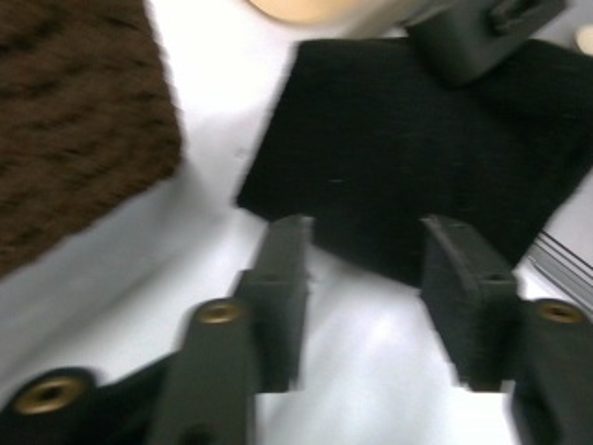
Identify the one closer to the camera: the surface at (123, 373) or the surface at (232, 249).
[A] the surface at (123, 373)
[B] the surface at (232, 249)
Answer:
A
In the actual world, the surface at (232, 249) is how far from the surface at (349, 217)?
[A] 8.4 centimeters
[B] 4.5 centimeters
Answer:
B
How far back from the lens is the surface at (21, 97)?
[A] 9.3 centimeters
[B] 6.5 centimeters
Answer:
A
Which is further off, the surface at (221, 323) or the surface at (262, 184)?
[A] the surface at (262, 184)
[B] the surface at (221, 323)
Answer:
A
